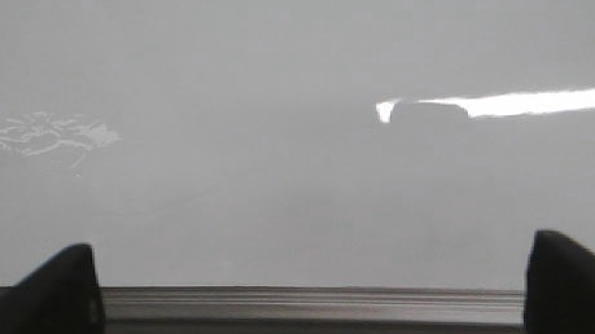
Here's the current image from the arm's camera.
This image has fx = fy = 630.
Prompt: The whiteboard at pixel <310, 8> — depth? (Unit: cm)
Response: roughly 34.6 cm

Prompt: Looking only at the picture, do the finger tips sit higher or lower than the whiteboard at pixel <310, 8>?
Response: lower

